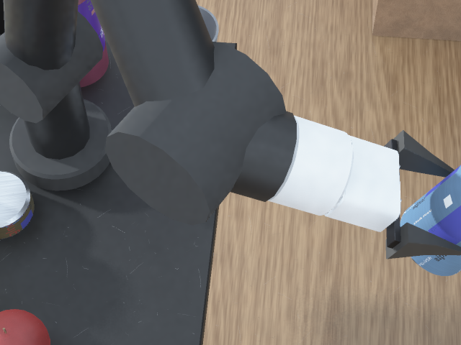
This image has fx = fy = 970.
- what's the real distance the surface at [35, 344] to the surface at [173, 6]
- 1.6 ft
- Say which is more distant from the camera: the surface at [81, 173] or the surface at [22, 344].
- the surface at [81, 173]
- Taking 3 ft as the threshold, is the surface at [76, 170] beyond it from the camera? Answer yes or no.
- yes
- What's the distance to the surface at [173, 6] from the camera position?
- 2.4 ft
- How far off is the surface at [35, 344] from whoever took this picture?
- 3.5 ft
